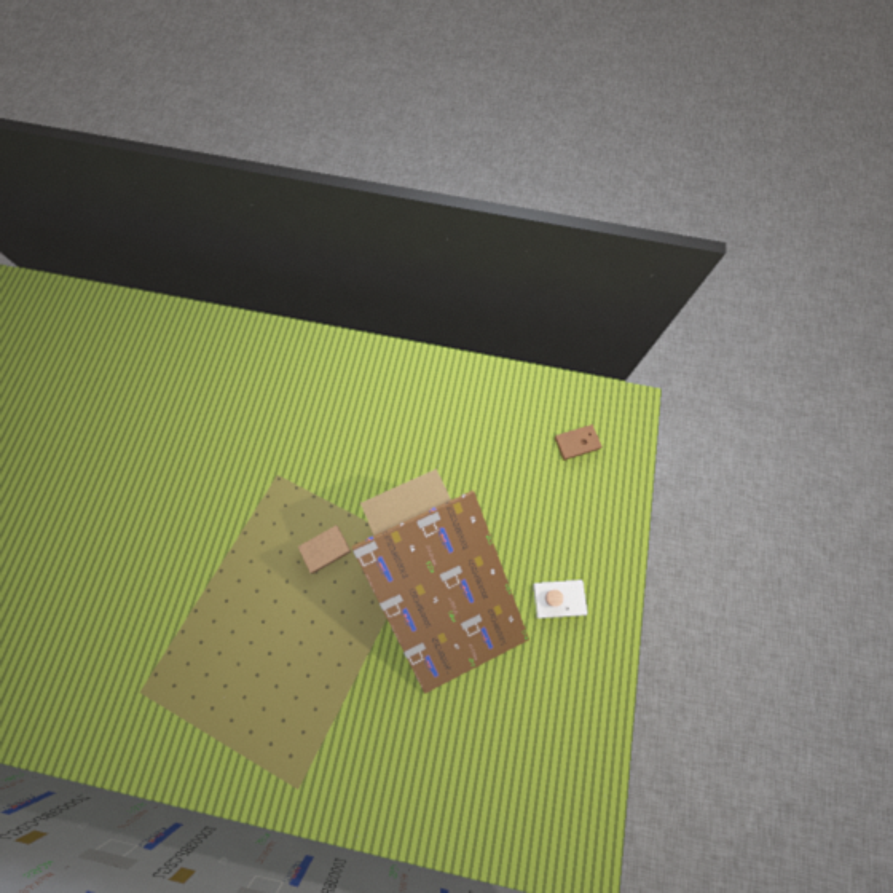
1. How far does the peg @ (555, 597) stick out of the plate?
0.02 m
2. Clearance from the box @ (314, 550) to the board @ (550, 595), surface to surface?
0.28 m
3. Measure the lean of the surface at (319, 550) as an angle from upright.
90 degrees
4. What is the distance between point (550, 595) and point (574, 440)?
0.24 m
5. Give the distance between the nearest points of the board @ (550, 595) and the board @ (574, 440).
0.19 m
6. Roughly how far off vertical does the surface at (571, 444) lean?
89 degrees
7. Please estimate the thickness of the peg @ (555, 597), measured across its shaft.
0.02 m
